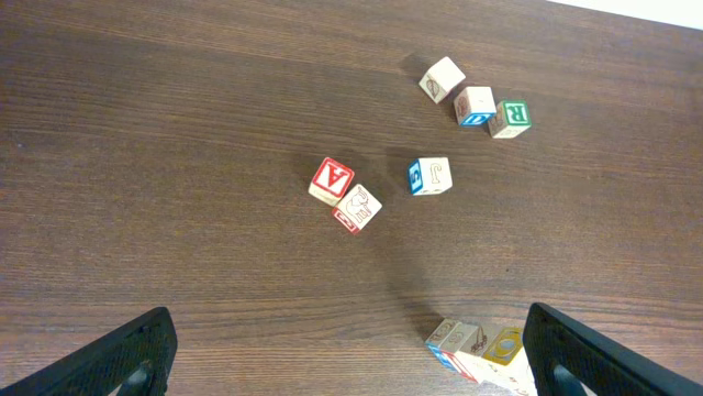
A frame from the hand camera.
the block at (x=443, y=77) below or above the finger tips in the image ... above
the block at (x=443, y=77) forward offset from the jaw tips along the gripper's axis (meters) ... 0.32
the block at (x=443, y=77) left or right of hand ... right
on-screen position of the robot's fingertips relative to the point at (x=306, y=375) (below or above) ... above
